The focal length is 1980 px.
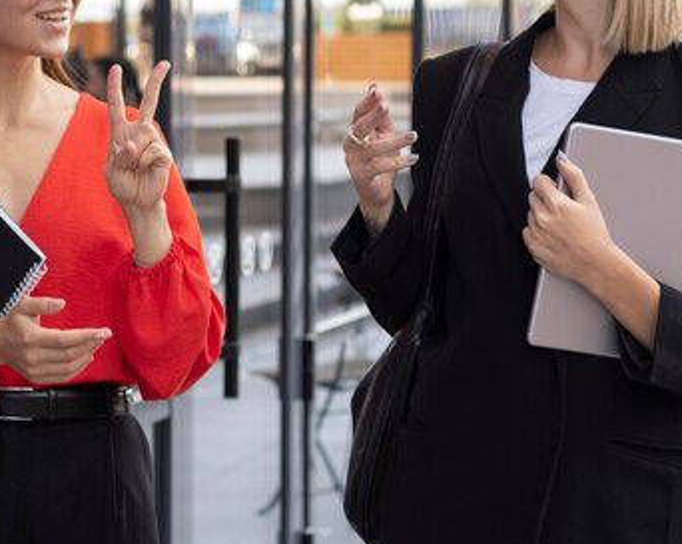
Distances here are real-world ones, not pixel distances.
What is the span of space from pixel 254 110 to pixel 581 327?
243 cm

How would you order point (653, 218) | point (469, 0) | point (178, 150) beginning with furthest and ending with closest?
point (469, 0), point (178, 150), point (653, 218)

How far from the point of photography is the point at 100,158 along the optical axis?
2.31 meters

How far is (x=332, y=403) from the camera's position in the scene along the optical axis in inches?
197

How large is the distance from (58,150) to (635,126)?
67 centimetres

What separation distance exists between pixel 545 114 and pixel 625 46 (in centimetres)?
12

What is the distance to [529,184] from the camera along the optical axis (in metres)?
2.10

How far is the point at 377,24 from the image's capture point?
534cm

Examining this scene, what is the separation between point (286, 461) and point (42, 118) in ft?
8.06

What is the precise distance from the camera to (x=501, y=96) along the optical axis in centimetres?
215

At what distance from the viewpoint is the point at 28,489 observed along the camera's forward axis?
219 cm

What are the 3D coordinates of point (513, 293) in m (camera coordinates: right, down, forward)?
(0.18, 0.02, 2.09)

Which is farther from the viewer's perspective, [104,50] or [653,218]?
[104,50]

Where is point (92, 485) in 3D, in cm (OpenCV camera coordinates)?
(-28, 24, 222)

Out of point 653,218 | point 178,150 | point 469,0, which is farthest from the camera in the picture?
point 469,0

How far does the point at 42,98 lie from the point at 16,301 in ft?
1.03

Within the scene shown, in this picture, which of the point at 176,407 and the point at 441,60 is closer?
the point at 441,60

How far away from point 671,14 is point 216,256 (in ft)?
7.32

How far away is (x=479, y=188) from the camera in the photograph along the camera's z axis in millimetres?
2114

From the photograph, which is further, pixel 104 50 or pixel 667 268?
pixel 104 50

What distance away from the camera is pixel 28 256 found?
6.98 feet

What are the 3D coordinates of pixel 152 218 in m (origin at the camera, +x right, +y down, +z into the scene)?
(-0.21, -0.06, 2.20)

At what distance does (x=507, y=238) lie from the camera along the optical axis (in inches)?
82.4
